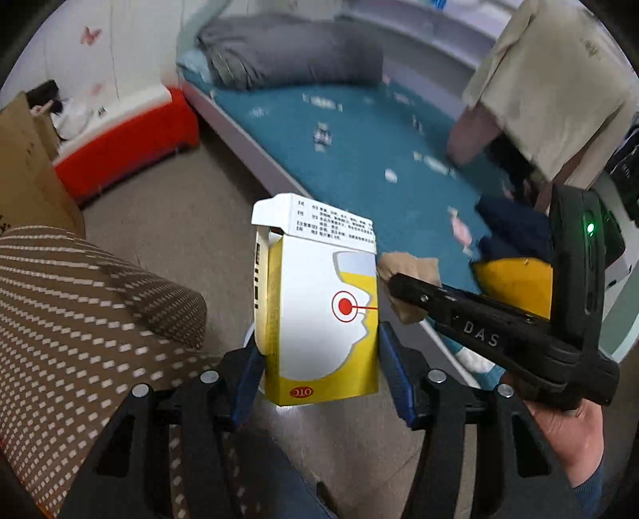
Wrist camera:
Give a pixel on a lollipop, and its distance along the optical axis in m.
No lollipop in view.

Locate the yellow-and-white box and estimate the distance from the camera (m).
(319,310), 0.106m

